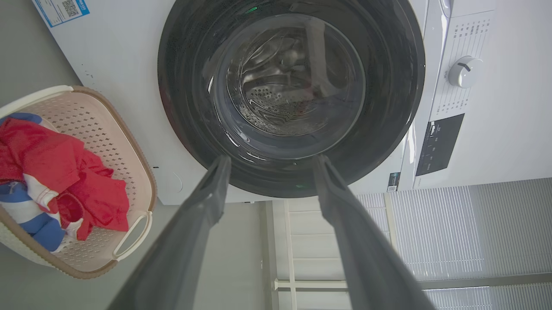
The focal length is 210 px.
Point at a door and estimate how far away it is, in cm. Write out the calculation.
Location: (180, 85)
Opposite edges: (161, 99), (419, 99)
Apparent span = 419 - 161 = 258 px
True span ≈ 50.4 cm
Distance = focal length * true span / apparent span = 210 * 50.4 / 258 = 41.0 cm
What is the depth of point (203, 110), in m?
0.45
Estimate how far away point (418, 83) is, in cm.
37.3
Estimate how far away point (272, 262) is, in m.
1.86
